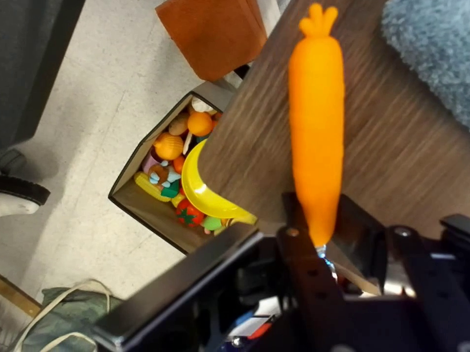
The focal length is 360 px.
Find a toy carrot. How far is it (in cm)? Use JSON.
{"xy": [315, 65], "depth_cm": 14.2}
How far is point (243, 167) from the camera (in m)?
0.182
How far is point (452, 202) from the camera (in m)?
0.180
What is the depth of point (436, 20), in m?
0.123
